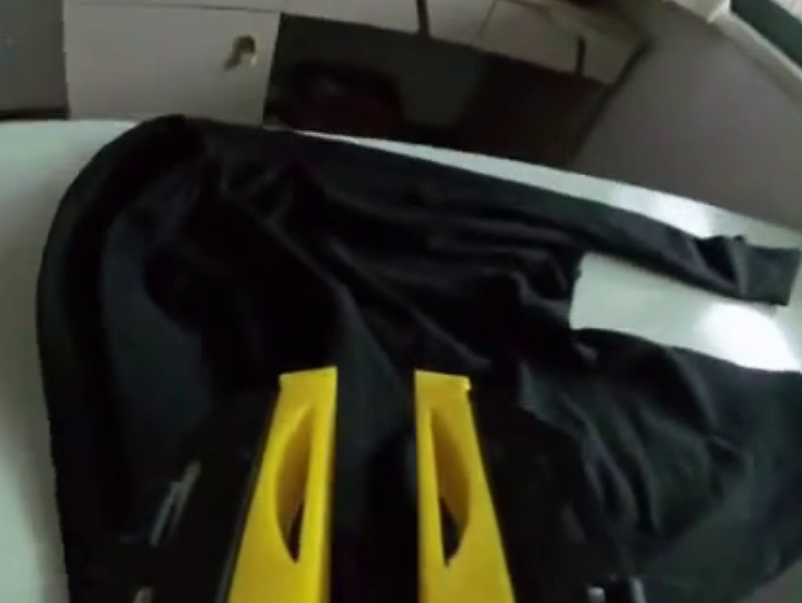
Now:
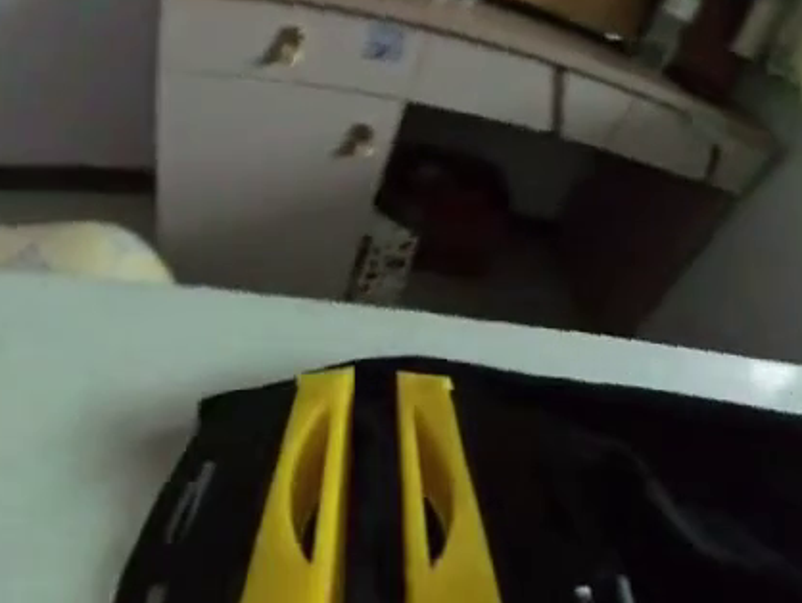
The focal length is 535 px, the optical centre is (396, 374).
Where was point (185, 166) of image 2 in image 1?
[91, 87]
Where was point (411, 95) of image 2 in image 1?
[286, 7]
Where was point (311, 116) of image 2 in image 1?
[201, 33]
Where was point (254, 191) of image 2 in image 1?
[153, 107]
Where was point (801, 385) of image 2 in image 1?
[599, 189]
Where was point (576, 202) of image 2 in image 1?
[469, 110]
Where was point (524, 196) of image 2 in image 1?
[419, 107]
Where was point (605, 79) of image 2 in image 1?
out of view
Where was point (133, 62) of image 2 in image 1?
[41, 8]
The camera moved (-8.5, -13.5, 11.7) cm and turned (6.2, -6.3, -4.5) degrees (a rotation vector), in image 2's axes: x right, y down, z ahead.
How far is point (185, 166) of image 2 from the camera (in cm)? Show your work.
Match in image 1: (91, 87)
Lens distortion: too large to triangulate
Depth by eye ≈ 90.8 cm
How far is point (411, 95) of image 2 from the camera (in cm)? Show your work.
Match in image 1: (286, 7)
Lens distortion: too large to triangulate
Depth by eye ≈ 85.6 cm
